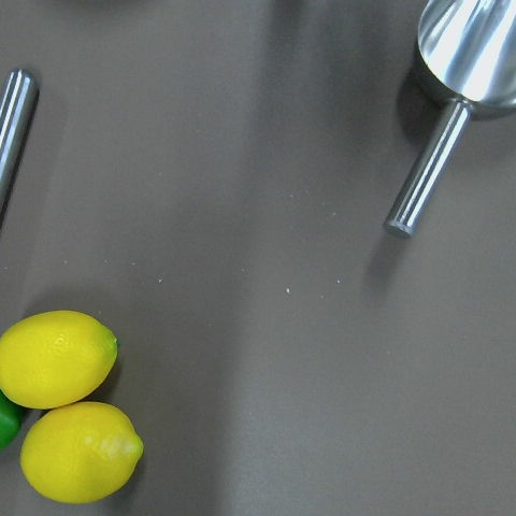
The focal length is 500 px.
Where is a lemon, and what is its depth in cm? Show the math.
Location: (53, 357)
Edges: (42, 312), (65, 403)
Apparent size = sqrt((65 - 42)^2 + (403 - 312)^2) = 94 px
Physical size ≈ 6.4 cm
Depth = focal length * physical size / apparent size = 500 * 6.4 / 94 = 34.0 cm
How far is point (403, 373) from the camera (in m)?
0.356
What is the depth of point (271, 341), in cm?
36.9
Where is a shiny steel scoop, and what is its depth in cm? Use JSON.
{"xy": [478, 63], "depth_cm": 33.6}
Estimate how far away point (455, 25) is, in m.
0.335
